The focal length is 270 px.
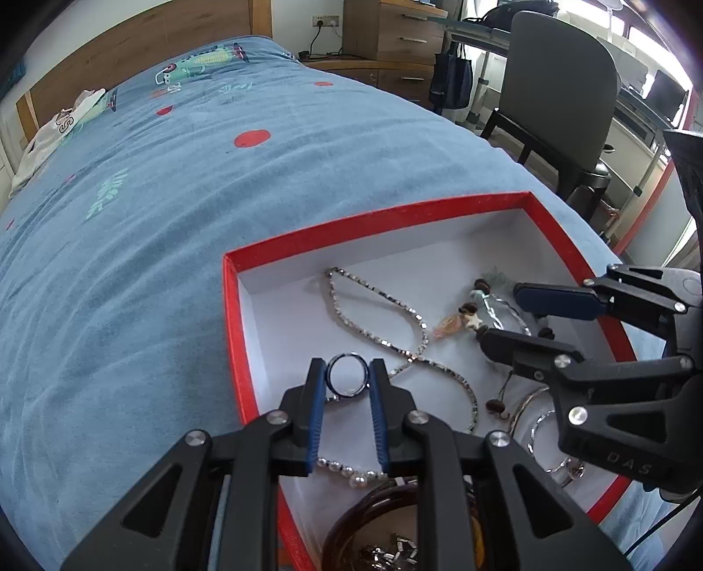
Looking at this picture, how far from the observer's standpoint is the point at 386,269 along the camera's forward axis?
0.15 metres

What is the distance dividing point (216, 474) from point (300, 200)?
17.8 cm

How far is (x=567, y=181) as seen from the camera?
0.56 m

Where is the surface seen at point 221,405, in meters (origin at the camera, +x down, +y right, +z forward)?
(0.053, -0.061, 0.112)

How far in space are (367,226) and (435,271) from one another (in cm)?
5.0

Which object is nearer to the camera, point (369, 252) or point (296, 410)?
point (296, 410)

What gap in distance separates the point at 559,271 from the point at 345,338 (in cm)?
15.1

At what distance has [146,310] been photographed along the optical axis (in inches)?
5.35

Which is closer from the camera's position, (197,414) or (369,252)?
(197,414)

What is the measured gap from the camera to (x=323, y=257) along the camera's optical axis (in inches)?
5.57

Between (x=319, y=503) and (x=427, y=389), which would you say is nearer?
(x=319, y=503)

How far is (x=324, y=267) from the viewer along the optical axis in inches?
5.81

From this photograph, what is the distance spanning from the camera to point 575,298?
10.6 cm

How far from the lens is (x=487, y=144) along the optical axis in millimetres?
298

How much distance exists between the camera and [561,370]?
0.07 meters

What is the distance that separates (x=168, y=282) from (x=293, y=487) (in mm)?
142

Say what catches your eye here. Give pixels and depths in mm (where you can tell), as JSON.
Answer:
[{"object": "brown bangle", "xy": [352, 513]}, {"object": "silver chain necklace", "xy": [373, 290]}, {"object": "pearl string", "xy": [352, 472]}, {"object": "dark ring", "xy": [347, 355]}, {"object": "red box", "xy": [373, 218], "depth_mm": 133}, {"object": "dark chair", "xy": [558, 87]}]

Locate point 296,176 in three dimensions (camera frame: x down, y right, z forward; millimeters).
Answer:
(-99, -43, 205)
